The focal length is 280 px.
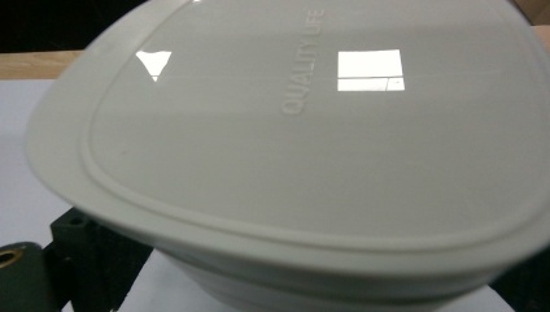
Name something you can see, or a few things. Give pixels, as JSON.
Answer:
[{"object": "lid", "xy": [311, 130]}]

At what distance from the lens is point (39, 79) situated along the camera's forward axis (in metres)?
0.29

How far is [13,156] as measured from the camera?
0.717ft

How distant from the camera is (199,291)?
13.8cm

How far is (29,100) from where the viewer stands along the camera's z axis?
10.41 inches
